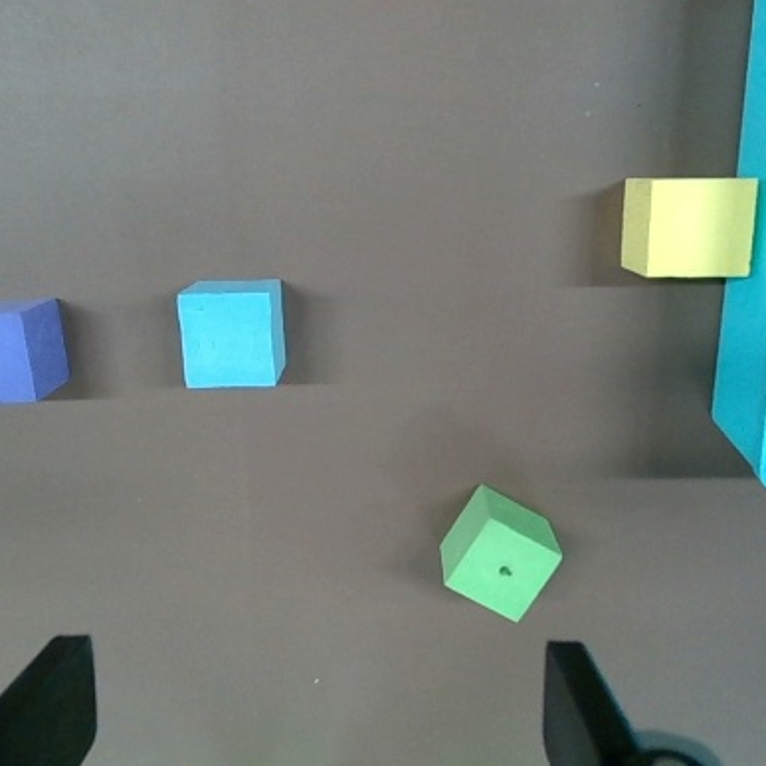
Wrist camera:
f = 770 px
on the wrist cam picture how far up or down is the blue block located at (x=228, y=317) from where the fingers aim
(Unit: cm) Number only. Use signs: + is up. +6.1
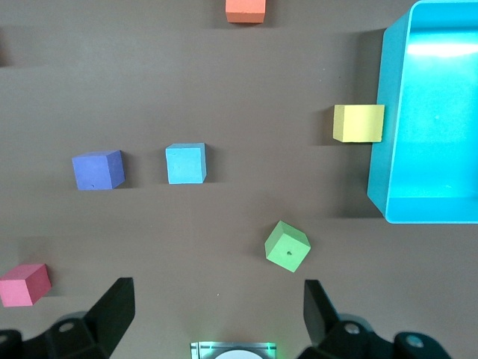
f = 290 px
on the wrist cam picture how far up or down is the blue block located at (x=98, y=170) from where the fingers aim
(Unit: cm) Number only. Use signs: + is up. +3.9
